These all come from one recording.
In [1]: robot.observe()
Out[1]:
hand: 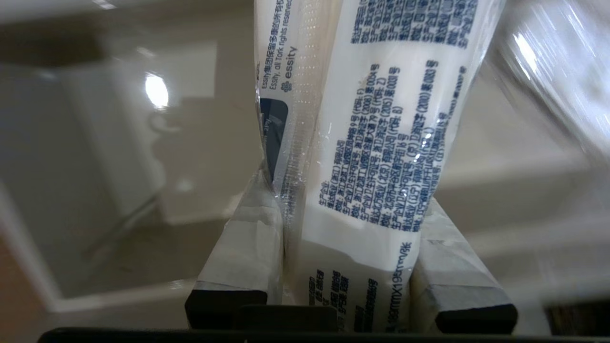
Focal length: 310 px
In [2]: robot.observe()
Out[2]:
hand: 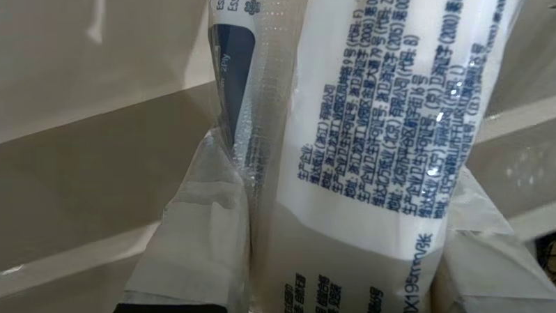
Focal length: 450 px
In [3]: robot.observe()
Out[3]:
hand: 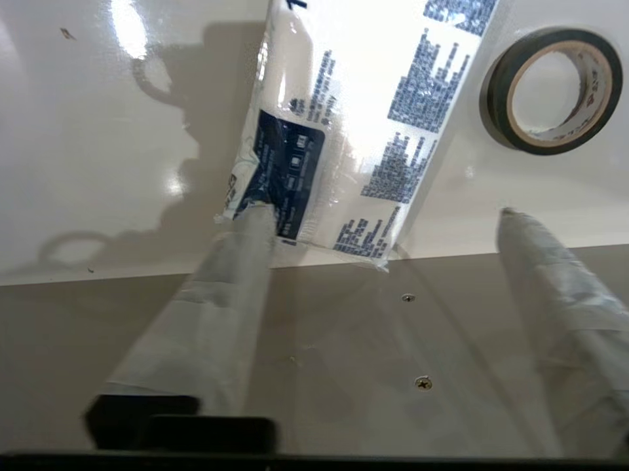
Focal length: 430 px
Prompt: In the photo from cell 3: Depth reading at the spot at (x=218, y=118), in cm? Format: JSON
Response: {"answer_cm": 25.5}

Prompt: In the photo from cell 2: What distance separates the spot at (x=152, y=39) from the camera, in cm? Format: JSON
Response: {"answer_cm": 33.8}

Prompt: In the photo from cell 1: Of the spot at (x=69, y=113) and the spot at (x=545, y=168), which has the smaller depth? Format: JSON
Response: {"answer": "spot at (x=69, y=113)"}

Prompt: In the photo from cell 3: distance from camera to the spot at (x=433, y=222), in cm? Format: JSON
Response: {"answer_cm": 28.0}

